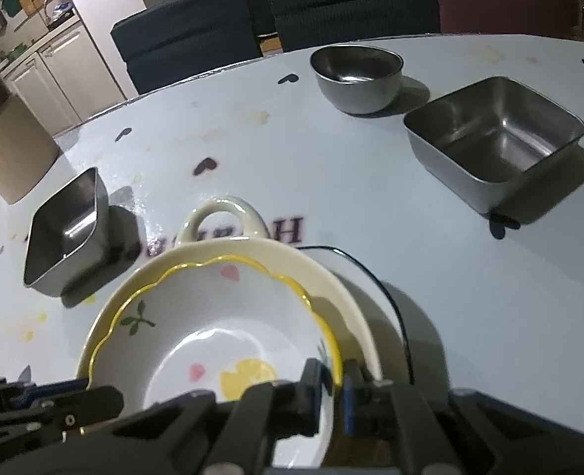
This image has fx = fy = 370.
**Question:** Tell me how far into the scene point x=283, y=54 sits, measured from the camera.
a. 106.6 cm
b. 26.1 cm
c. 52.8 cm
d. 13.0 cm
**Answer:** c

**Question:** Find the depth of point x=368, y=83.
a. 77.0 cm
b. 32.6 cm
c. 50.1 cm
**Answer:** b

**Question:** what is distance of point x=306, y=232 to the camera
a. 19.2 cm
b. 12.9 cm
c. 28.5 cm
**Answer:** c

